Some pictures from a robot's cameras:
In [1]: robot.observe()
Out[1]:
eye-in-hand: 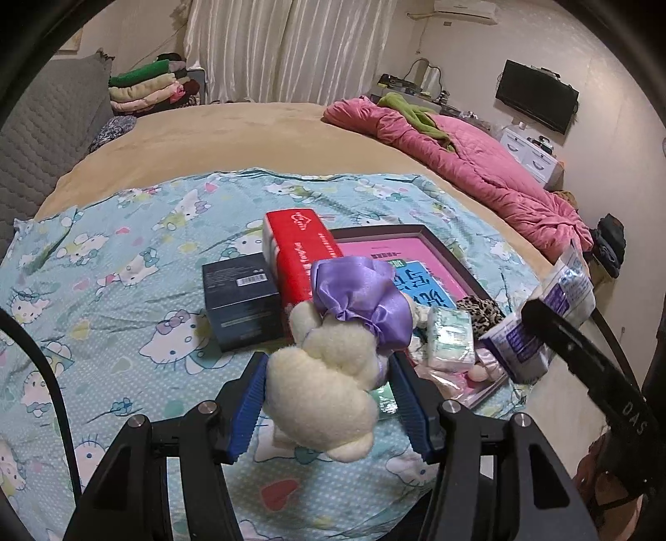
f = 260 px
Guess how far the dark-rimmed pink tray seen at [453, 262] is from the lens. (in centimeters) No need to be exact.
42

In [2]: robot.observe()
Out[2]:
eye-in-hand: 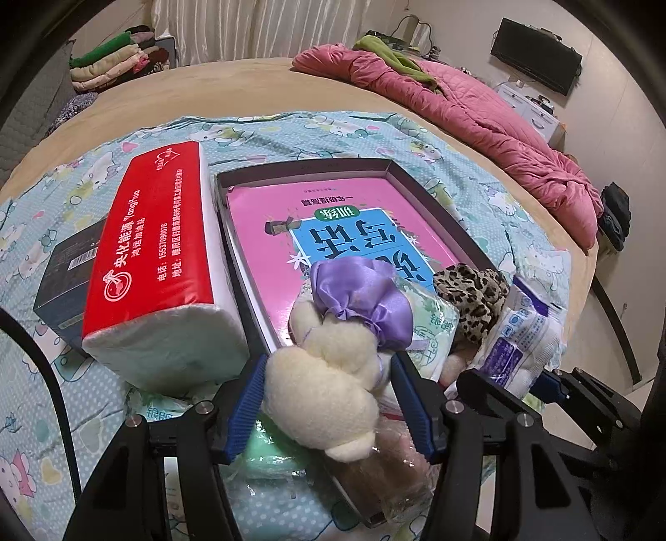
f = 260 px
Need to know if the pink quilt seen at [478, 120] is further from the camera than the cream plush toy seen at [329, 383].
yes

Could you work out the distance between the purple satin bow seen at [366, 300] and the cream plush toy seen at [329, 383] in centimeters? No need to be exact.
4

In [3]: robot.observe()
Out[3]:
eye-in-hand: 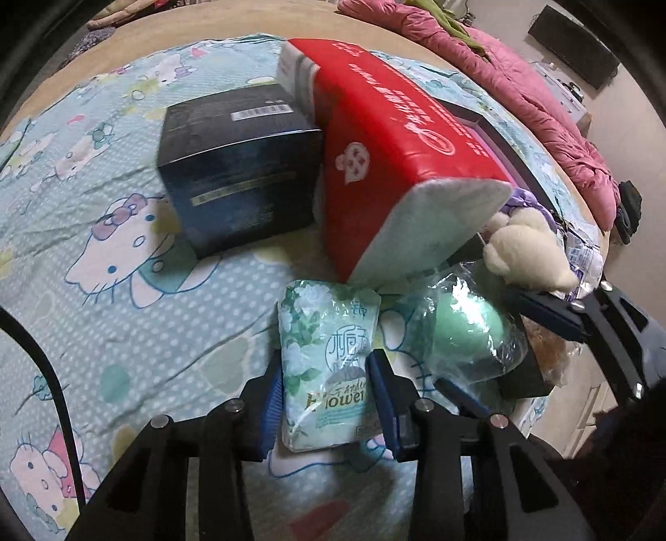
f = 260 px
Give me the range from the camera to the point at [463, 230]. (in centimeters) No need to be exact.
11

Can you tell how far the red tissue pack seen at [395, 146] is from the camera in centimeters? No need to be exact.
8

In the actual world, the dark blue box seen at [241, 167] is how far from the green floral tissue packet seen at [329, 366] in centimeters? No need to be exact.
9

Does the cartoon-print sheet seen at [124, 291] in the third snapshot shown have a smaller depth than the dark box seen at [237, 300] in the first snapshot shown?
yes

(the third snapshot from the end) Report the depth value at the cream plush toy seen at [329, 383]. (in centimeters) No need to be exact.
10

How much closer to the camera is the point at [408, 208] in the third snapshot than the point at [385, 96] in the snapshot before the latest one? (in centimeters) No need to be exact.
61

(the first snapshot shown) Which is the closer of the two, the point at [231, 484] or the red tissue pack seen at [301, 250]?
point at [231, 484]

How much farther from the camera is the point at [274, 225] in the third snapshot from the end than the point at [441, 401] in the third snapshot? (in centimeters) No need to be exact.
16

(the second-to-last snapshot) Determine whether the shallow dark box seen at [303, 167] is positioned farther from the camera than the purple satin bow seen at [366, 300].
yes

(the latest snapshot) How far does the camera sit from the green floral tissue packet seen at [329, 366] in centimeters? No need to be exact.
10

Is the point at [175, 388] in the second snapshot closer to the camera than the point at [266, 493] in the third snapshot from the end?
yes

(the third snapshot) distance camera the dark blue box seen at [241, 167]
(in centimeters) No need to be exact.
10

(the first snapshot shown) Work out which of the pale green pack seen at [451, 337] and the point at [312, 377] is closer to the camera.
point at [312, 377]

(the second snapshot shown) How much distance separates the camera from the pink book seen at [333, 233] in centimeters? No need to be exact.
24

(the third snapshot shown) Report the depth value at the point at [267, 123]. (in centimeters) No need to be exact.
10

